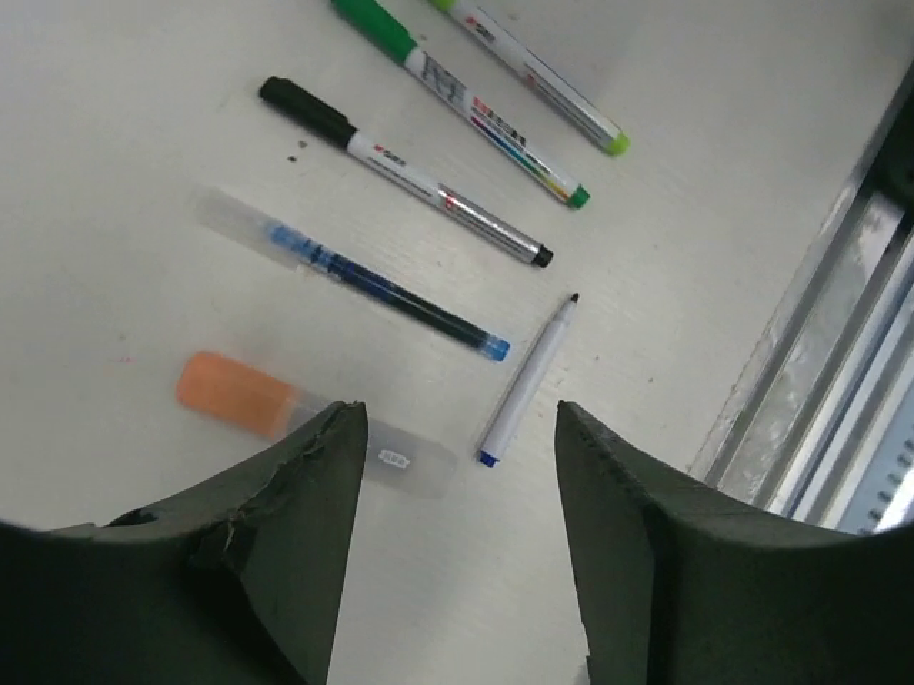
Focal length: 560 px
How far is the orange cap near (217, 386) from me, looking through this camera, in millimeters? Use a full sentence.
Measured from the camera, the orange cap near (217, 386) is 218 mm away.
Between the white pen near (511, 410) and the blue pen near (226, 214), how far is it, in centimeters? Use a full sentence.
The estimated distance from the white pen near (511, 410) to the blue pen near (226, 214) is 14.9 cm.
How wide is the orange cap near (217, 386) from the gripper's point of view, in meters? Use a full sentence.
The real-world width of the orange cap near (217, 386) is close to 0.022 m.
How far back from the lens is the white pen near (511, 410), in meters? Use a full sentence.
The white pen near (511, 410) is at a depth of 0.254 m.
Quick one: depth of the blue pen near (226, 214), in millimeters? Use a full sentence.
The blue pen near (226, 214) has a depth from the camera of 233 mm.
